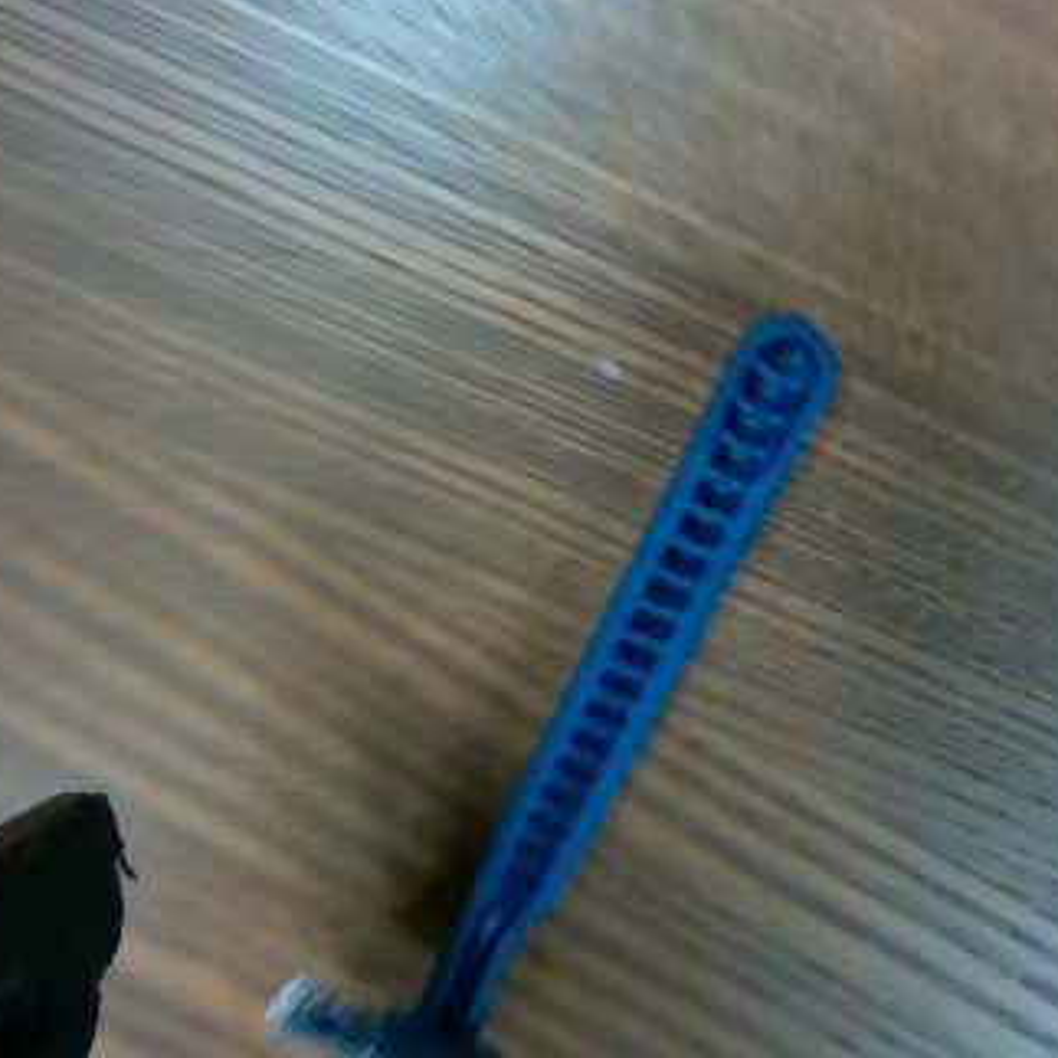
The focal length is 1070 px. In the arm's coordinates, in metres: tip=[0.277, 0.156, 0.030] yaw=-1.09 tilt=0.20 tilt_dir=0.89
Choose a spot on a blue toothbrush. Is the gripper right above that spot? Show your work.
Blue toothbrush: at (758, 414)
Where the gripper would land: (651, 649)
Error right in the image ≈ 0.012 m
Error up in the image ≈ 0.031 m
Image right, in the arm's axes = (cos(yaw), sin(yaw)) = (cos(-1.09), sin(-1.09)) = (0.462, -0.887)
Image up, in the arm's axes = (-sin(yaw), cos(yaw)) = (0.887, 0.462)
Move = error right * image right + error up * image up = 0.012 * (0.462, -0.887) + 0.031 * (0.887, 0.462) = (0.033, 0.004) m
New position = tip + move = (0.277, 0.156) + (0.033, 0.004) = (0.310, 0.160) m
Length of the move = sqrt(0.033^2 + 0.004^2) = 0.033 m
Lined up (within 0.02 m)? 0.033 >= 0.02, so no
